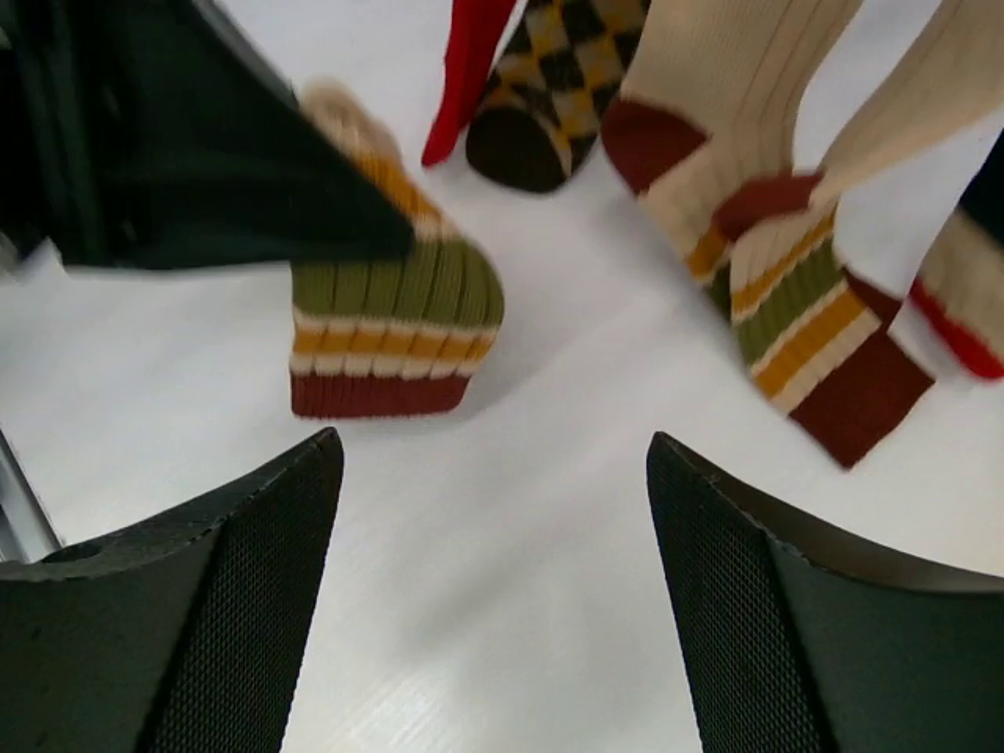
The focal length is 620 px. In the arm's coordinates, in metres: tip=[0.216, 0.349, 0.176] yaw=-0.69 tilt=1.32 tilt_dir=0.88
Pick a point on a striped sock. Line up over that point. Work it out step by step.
Striped sock: pixel (702, 116)
Spot straight below the gripper: (500, 554)
Gap right in the picture ≈ 0.082 m
Gap up in the picture ≈ 0.156 m
Picture right, in the arm's axes = (cos(yaw), sin(yaw)) = (cos(-0.69), sin(-0.69)) = (0.771, -0.637)
Picture up, in the arm's axes = (-sin(yaw), cos(yaw)) = (0.637, 0.771)
Move = gap right × picture right + gap up × picture up = 0.082 × (0.771, -0.637) + 0.156 × (0.637, 0.771) = (0.163, 0.068) m
New position = tip + move = (0.216, 0.349) + (0.163, 0.068) = (0.379, 0.417) m
Distance to move = √(0.163² + 0.068²) = 0.177 m
Already lined up (within 0.02 m)? 0.177 ≥ 0.02, so no
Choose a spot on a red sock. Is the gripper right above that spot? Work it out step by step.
Red sock: pixel (476, 24)
Spot straight below the gripper: (500, 554)
Gap right in the picture ≈ -0.014 m
Gap up in the picture ≈ 0.266 m
Picture right, in the arm's axes = (cos(yaw), sin(yaw)) = (cos(-0.69), sin(-0.69)) = (0.771, -0.637)
Picture up, in the arm's axes = (-sin(yaw), cos(yaw)) = (0.637, 0.771)
Move = gap right × picture right + gap up × picture up = -0.014 × (0.771, -0.637) + 0.266 × (0.637, 0.771) = (0.159, 0.214) m
New position = tip + move = (0.216, 0.349) + (0.159, 0.214) = (0.375, 0.563) m
Distance to move = √(0.159² + 0.214²) = 0.267 m
Lined up (within 0.02 m)? 0.267 ≥ 0.02, so no
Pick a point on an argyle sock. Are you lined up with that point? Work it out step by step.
Argyle sock: pixel (562, 63)
Spot straight below the gripper: (500, 554)
Gap right in the picture ≈ 0.034 m
Gap up in the picture ≈ 0.268 m
Picture right, in the arm's axes = (cos(yaw), sin(yaw)) = (cos(-0.69), sin(-0.69)) = (0.771, -0.637)
Picture up, in the arm's axes = (-sin(yaw), cos(yaw)) = (0.637, 0.771)
Move = gap right × picture right + gap up × picture up = 0.034 × (0.771, -0.637) + 0.268 × (0.637, 0.771) = (0.197, 0.185) m
New position = tip + move = (0.216, 0.349) + (0.197, 0.185) = (0.413, 0.534) m
Distance to move = √(0.197² + 0.185²) = 0.270 m
Lined up (within 0.02 m)? 0.270 ≥ 0.02, so no
